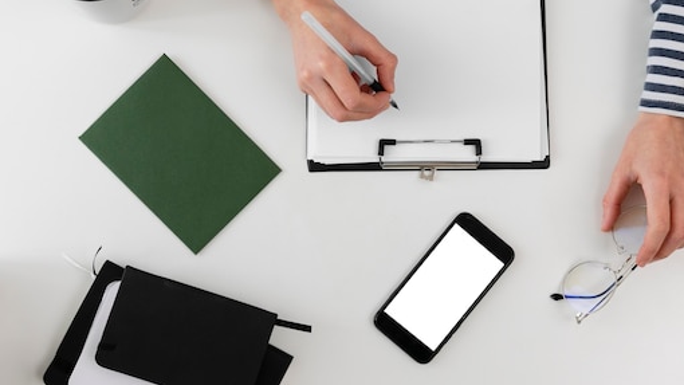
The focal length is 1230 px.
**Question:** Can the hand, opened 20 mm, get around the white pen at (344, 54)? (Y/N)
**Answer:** Y

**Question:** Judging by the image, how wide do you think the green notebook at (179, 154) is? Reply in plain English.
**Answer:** Something like 108 mm.

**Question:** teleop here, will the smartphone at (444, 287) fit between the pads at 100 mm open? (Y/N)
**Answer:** Y

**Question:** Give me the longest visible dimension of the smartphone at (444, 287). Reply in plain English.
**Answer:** Around 136 mm, longest side.

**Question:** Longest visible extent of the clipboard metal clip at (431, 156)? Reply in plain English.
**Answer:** 94 mm, roughly.

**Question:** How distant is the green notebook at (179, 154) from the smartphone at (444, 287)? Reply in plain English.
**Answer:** I get 273 mm.

